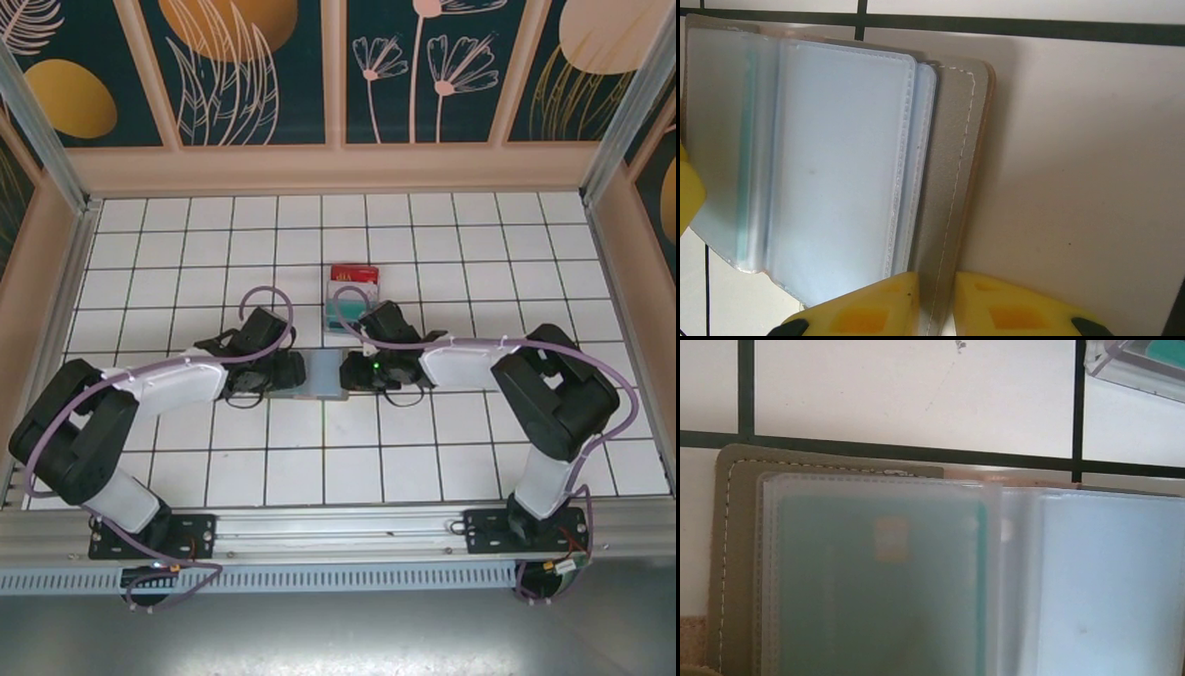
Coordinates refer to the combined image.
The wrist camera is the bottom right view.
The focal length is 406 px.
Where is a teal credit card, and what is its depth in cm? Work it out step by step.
Pixel: (876, 617)
Opposite edges: (755, 635), (984, 641)
Size in pixels = √((984 − 755)² + (641 − 635)²) = 229 px
True size ≈ 6.0 cm
Depth = focal length × true size / size in pixels = 406 × 6.0 / 229 = 10.6 cm
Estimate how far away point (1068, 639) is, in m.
0.118
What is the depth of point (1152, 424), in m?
0.134
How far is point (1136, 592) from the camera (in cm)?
12.6
